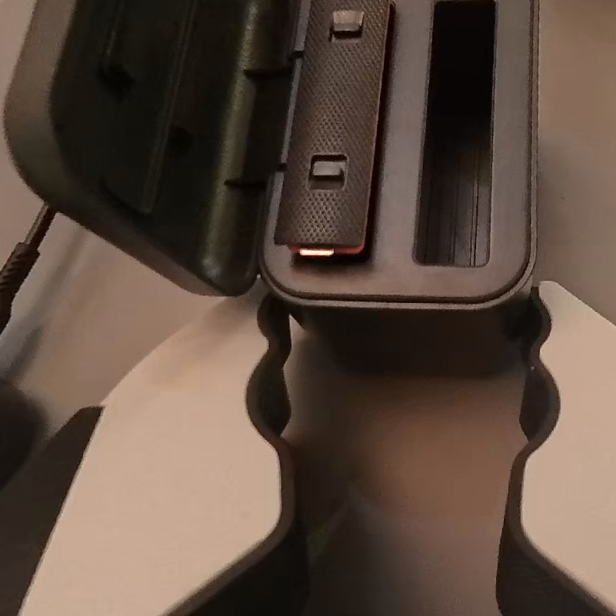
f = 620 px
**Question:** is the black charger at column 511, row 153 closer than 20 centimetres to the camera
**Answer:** yes

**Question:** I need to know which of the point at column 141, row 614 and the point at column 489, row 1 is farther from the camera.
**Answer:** the point at column 489, row 1

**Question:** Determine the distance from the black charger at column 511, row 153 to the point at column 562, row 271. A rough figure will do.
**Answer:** 5 centimetres

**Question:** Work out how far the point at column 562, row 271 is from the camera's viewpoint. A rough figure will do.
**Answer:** 14 centimetres

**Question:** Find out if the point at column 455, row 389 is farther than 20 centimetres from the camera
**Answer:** no

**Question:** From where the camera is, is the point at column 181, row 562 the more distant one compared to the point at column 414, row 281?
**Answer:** no

